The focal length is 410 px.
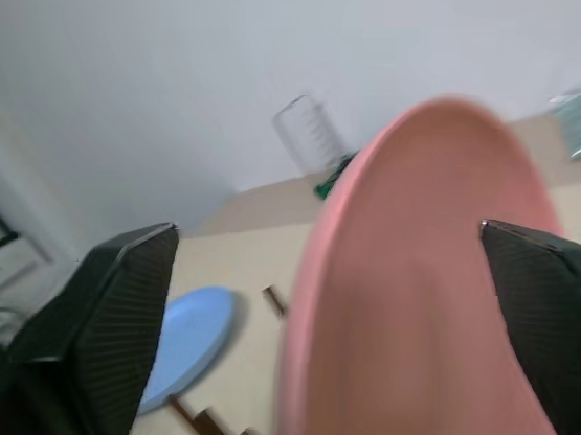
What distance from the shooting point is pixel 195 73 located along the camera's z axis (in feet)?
2.825

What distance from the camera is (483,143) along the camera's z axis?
14.8 centimetres

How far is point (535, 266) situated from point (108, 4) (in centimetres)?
101.2

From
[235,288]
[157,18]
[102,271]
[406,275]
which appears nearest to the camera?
[102,271]

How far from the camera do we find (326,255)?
3.44 inches

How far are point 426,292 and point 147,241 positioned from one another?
0.070m

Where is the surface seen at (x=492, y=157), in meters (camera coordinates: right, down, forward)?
(0.075, -0.022, 0.151)

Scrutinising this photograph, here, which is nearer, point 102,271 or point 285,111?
point 102,271

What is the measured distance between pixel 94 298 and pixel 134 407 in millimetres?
23

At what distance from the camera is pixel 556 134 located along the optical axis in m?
0.488

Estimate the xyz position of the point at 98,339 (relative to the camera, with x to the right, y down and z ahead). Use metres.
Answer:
(-0.029, 0.018, 0.062)

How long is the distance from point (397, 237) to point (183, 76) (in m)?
0.868

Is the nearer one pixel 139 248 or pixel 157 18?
pixel 139 248

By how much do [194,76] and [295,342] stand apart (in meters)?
0.873

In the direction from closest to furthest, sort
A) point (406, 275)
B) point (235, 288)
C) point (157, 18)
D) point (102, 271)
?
1. point (102, 271)
2. point (406, 275)
3. point (235, 288)
4. point (157, 18)

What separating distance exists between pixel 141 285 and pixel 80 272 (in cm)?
1.1

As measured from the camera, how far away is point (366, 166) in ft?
0.330

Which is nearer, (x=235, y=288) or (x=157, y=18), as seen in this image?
(x=235, y=288)

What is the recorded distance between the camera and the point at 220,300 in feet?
1.767

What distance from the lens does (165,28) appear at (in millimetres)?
834

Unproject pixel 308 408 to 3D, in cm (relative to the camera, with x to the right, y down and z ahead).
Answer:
(0.4, 3.7, 8.1)

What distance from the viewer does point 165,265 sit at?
90 mm

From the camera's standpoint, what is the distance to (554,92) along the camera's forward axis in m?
0.556
